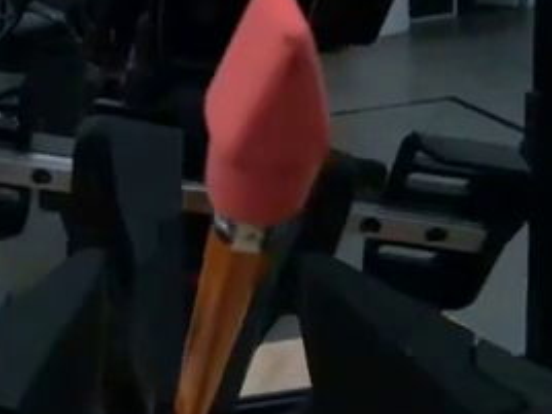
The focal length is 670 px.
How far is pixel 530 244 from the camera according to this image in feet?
1.95

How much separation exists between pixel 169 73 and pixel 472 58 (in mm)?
5514

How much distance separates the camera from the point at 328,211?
0.621 ft

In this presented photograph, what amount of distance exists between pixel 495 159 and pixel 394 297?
13.7cm

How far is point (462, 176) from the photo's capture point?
21.7 centimetres

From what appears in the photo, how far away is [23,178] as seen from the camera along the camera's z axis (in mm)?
198

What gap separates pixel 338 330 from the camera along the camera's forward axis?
94mm

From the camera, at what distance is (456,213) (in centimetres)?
22.2

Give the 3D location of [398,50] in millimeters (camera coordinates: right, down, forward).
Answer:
(989, -1307, 5750)

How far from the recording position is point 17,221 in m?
0.21

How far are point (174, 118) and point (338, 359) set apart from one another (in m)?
0.11

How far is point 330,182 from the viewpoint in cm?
18.6

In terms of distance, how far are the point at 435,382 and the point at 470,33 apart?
6.27m

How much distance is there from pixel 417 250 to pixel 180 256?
0.10 meters

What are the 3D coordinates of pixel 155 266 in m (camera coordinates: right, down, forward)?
(-0.030, 0.015, 0.162)

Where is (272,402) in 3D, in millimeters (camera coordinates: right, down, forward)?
(-6, 180, 634)

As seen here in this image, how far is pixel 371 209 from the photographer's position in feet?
0.69
